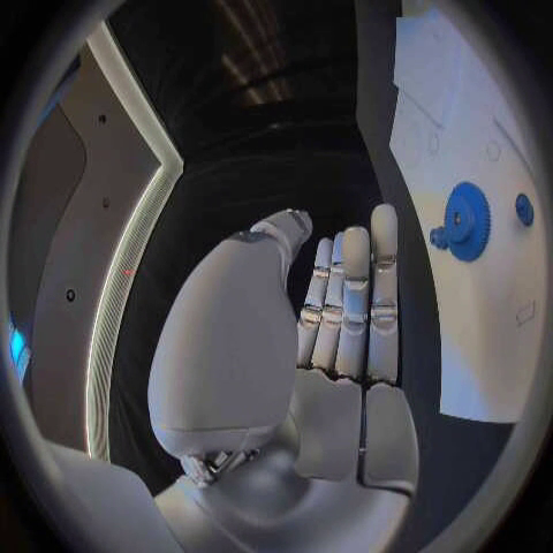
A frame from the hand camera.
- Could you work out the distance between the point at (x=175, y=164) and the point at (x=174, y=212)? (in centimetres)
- roughly 52.6cm
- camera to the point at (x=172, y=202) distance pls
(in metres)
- Its depth is about 1.037m.
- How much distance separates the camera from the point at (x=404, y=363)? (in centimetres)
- I'd estimate 21.2cm.
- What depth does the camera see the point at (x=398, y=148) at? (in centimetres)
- Around 20.3cm.
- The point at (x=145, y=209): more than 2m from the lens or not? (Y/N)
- N
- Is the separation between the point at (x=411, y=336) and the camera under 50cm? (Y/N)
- Y
